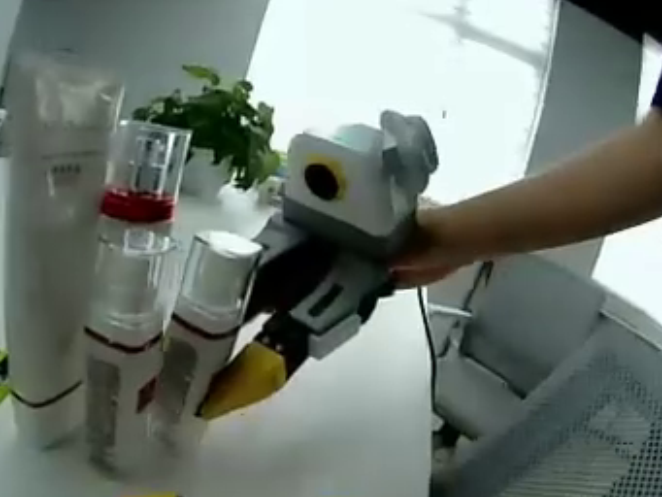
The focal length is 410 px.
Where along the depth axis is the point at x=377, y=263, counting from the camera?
0.25 m or so.

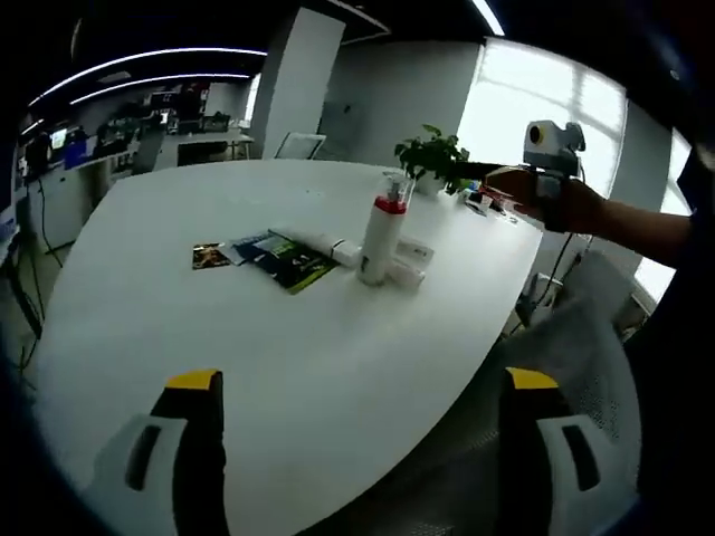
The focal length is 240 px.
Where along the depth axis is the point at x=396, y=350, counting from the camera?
0.27 m or so.

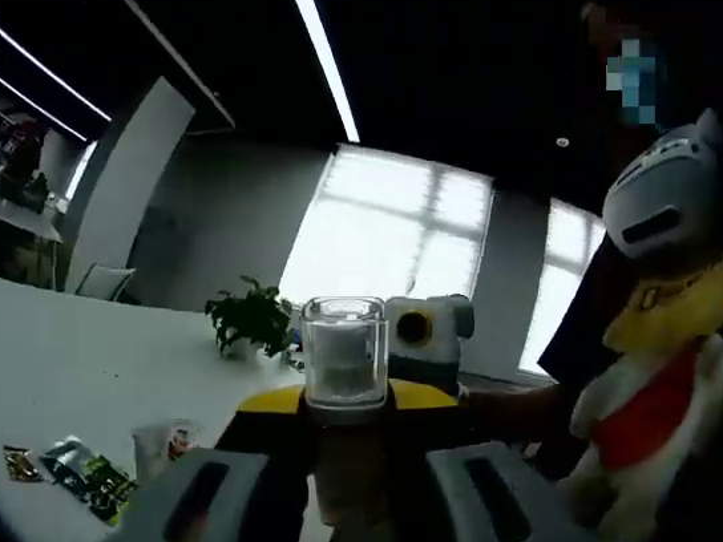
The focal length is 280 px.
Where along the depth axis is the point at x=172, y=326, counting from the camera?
1.05 m or so.

